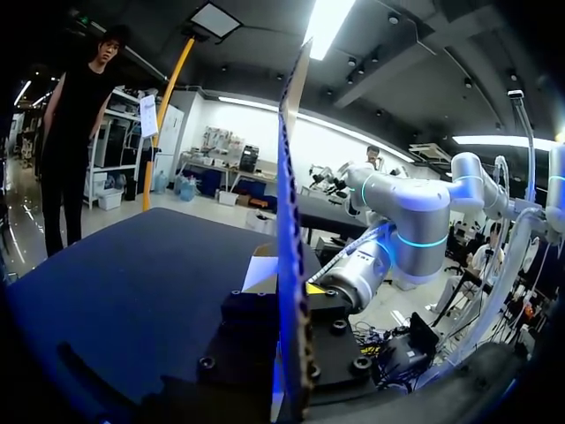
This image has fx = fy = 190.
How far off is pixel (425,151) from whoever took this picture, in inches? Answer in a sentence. The estimated depth of pixel (425,151) from the camera is 141.5 inches.
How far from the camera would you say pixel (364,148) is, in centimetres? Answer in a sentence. In camera coordinates, pixel (364,148) has a depth of 487.9 centimetres.
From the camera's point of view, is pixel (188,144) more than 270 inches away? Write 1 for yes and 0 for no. 0
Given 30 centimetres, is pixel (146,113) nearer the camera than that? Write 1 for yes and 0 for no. 0
